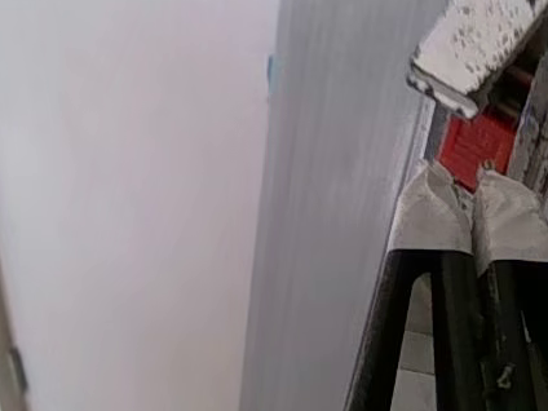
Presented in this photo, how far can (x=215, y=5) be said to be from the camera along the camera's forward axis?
0.56 meters

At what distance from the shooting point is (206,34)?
578 mm

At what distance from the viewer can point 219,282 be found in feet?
2.29

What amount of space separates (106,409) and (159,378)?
7.53 inches

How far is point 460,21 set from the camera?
0.14 m

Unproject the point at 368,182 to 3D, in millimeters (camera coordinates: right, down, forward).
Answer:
(23, -5, 199)

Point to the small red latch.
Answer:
[478, 145]

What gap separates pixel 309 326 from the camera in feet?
0.80

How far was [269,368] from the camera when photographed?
0.27 meters

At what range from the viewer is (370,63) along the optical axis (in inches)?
7.18

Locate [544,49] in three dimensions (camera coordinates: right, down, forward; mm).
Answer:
(48, -28, 145)

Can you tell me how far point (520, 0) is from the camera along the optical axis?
13.9 cm

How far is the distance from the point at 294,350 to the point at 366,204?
2.80 inches
